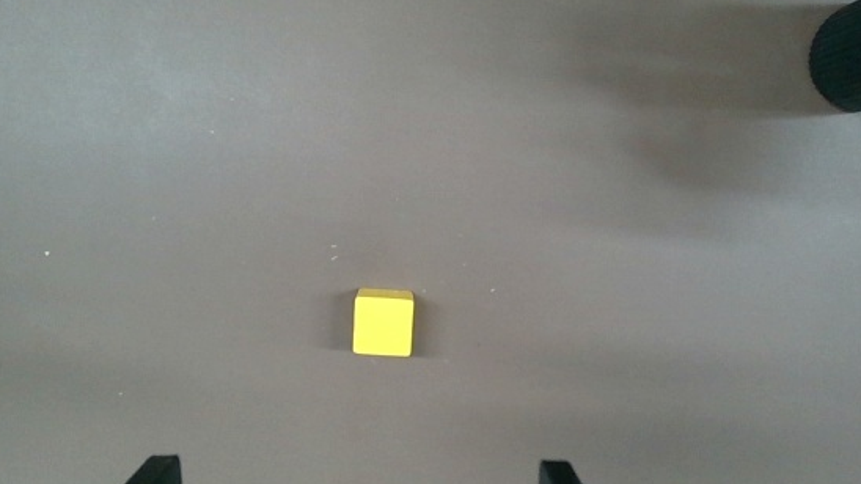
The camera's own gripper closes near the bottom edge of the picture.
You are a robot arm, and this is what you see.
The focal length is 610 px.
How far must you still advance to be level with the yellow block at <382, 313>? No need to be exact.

14 in

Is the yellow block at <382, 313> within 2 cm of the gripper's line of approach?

Nope

